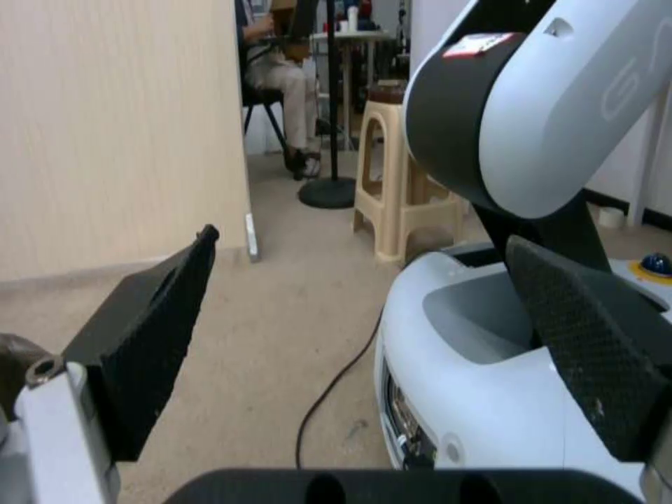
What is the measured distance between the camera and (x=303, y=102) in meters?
1.909

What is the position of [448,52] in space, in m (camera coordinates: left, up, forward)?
(-0.133, 0.180, 0.408)

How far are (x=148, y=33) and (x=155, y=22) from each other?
0.036 metres

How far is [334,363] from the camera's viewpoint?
2.694ft

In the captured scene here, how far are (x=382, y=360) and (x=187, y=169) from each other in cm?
96.3

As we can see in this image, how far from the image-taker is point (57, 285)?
113.8 cm

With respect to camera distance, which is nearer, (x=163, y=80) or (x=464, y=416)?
(x=464, y=416)

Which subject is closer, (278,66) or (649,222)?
(649,222)

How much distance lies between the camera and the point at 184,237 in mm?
1293

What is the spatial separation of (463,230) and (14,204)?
1.632m

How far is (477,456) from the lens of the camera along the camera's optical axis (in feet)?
1.236

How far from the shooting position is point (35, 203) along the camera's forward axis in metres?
1.123

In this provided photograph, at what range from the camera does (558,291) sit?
0.095m

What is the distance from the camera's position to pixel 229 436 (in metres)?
0.659

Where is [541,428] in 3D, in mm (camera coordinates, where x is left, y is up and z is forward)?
(-217, -141, 360)

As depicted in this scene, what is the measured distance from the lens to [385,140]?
119.2 cm

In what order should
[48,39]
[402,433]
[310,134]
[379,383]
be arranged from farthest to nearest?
[310,134] > [48,39] > [379,383] > [402,433]

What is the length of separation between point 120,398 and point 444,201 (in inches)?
50.52

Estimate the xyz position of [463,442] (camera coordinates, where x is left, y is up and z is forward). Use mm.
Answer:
(-145, -164, 390)

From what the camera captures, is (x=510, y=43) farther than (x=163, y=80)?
No

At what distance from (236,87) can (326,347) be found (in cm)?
78.8

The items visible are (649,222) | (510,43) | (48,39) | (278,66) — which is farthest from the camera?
(278,66)

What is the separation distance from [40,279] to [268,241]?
79.0 cm
